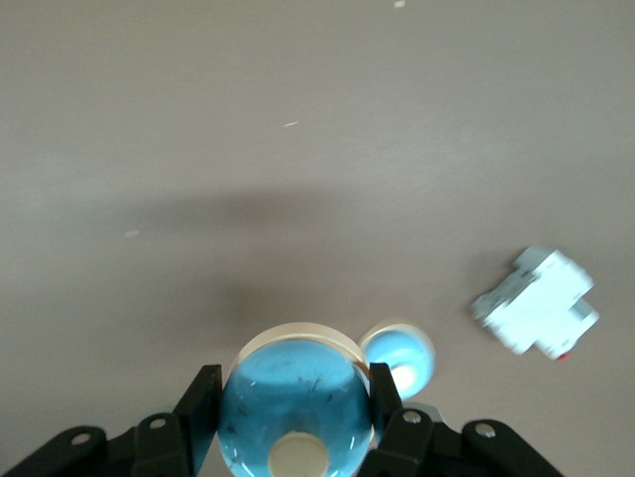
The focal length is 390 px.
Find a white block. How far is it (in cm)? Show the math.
Position in the image: (535, 301)
Endpoints: (503, 344), (580, 267)
Span in pixels = √((580 − 503)² + (344 − 267)²) = 109 px
Actual span ≈ 8.3 cm
Depth = focal length × actual span / span in pixels = 390 × 8.3 / 109 = 29.7 cm
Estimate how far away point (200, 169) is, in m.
0.32
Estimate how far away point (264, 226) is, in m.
0.33
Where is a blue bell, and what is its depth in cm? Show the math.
Position in the image: (398, 359)
Endpoints: (377, 325), (428, 382)
Span in pixels = √((428 − 377)² + (382 − 325)²) = 76 px
Actual span ≈ 6.2 cm
Depth = focal length × actual span / span in pixels = 390 × 6.2 / 76 = 31.8 cm
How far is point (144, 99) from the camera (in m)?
0.32
